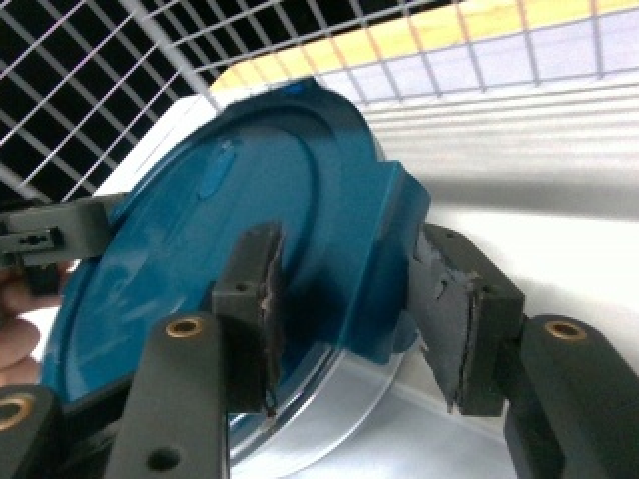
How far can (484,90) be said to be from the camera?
22.6cm

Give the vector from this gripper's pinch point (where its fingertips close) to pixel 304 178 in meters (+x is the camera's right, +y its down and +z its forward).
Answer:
(-0.010, -0.025, 0.020)

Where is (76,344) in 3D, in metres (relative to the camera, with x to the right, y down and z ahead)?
(-0.098, 0.042, 0.171)

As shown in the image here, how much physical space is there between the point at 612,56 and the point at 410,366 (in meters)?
0.16

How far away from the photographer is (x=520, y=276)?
153 millimetres

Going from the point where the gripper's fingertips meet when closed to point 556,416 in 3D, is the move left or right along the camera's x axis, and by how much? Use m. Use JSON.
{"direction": "right", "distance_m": 0.026}

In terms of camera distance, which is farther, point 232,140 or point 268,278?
point 232,140

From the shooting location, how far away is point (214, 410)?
52 millimetres

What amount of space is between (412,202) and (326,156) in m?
0.04

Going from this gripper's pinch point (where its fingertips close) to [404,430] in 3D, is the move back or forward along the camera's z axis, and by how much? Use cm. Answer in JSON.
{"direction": "forward", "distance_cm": 4.2}

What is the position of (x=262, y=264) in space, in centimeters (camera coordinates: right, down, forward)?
(-1.1, 0.5, 8.1)

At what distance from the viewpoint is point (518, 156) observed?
18.6 centimetres

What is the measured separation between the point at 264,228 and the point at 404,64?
9.16 inches

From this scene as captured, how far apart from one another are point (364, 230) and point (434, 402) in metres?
0.09

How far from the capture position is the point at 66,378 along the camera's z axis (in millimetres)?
163

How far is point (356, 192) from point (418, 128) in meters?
0.14

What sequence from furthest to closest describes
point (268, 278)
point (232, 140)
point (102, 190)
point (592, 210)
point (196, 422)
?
point (102, 190) > point (232, 140) > point (592, 210) > point (268, 278) > point (196, 422)

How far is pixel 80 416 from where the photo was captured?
0.201ft

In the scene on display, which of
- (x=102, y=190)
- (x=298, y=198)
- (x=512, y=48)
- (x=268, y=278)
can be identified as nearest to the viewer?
(x=268, y=278)

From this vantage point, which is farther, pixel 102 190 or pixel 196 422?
pixel 102 190

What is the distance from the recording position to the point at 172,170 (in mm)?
203

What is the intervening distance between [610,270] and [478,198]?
58mm

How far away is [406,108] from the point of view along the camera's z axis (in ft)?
0.83

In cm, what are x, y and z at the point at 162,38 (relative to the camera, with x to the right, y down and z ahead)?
(-12.5, -16.0, 33.9)

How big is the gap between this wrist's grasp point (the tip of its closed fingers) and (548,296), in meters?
0.08

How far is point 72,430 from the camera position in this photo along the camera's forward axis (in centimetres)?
6.0

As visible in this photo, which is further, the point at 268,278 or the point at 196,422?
the point at 268,278
